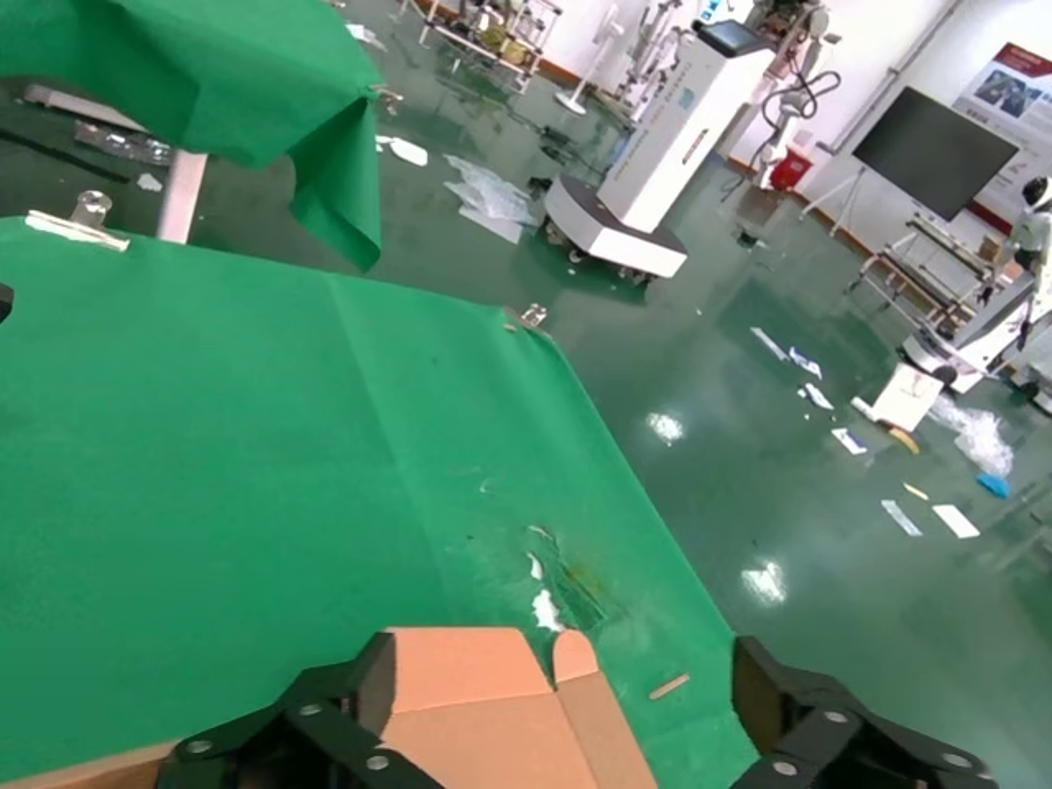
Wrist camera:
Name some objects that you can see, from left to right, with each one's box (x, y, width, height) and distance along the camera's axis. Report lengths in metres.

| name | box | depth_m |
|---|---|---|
| brown cardboard box | [0, 628, 656, 161] | 0.394 |
| metal clamp | [26, 191, 104, 60] | 0.567 |
| clear plastic bag | [74, 120, 99, 46] | 1.759 |
| clear plastic bag | [444, 155, 95, 70] | 3.160 |
| white robot base cabinet | [544, 21, 230, 263] | 2.939 |
| black monitor | [692, 20, 79, 39] | 2.555 |
| black monitor | [853, 89, 166, 131] | 5.654 |
| clear plastic bag | [929, 394, 85, 84] | 4.404 |
| white paper sheet | [934, 505, 47, 34] | 3.152 |
| blue plastic object | [976, 473, 35, 27] | 3.844 |

